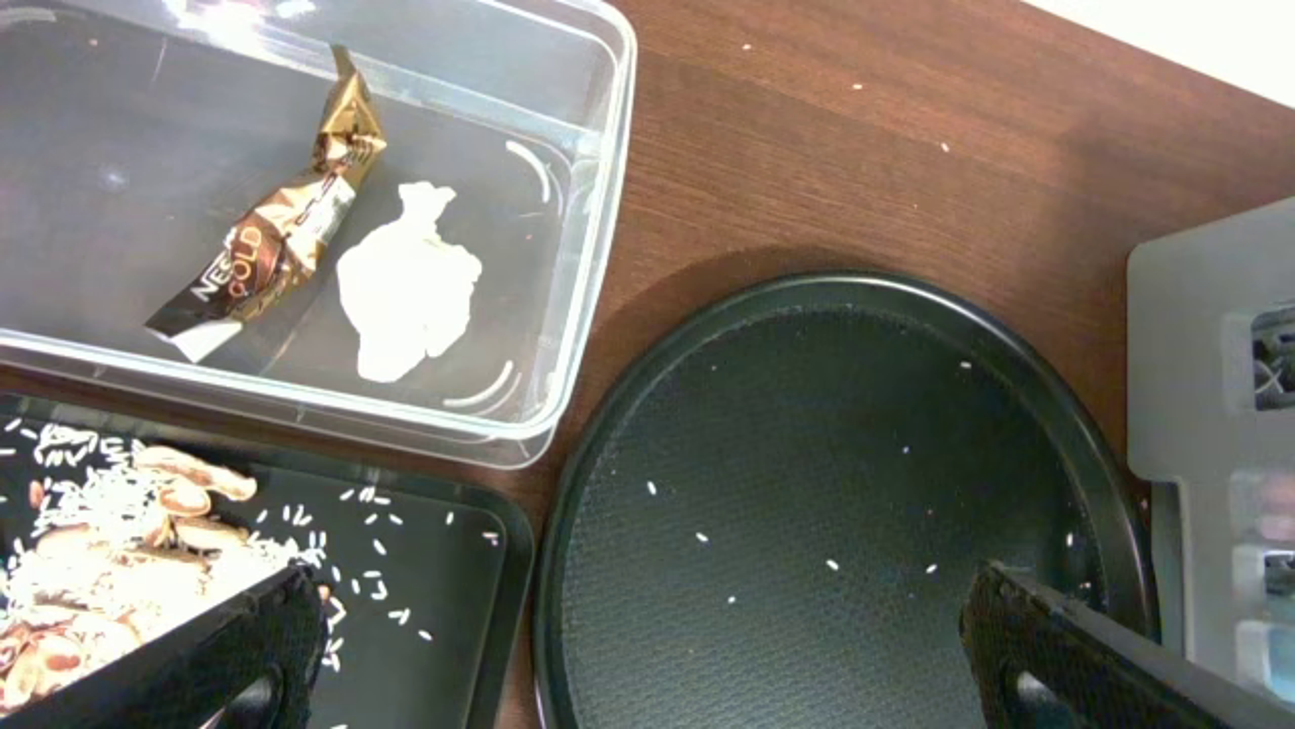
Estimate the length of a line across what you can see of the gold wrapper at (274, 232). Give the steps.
True size: about 14.2 cm
Edge pixels: (189, 360), (369, 93)
Size in pixels = sqrt((369 - 189)^2 + (360 - 93)^2) = 322 px
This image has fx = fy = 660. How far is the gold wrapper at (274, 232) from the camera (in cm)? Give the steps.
Distance from the camera = focal length * true size / size in pixels = 660 * 14.2 / 322 = 29.1 cm
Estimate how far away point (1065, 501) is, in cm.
40.4
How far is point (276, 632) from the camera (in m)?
0.083
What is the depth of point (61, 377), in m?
0.289
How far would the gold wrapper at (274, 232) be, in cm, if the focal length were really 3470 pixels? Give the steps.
Distance from the camera = focal length * true size / size in pixels = 3470 * 14.2 / 322 = 153.0 cm
